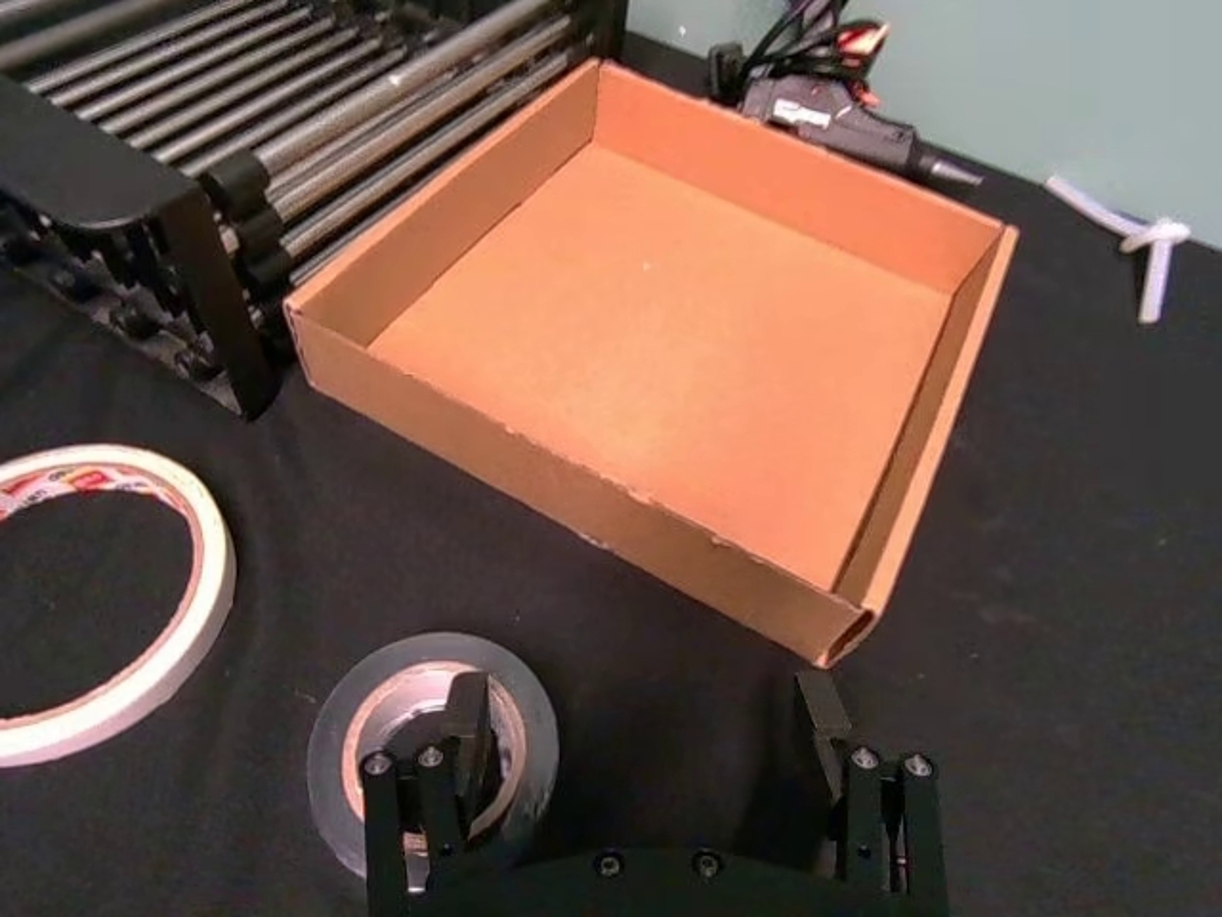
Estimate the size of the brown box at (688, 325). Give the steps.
True span ≈ 20.0 cm
Edge pixels: (427, 186), (939, 459)
Span in pixels = sqrt((939 - 427)^2 + (459 - 186)^2) = 580 px
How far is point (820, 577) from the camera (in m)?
0.24
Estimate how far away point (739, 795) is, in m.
0.20
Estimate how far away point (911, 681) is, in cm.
22.8
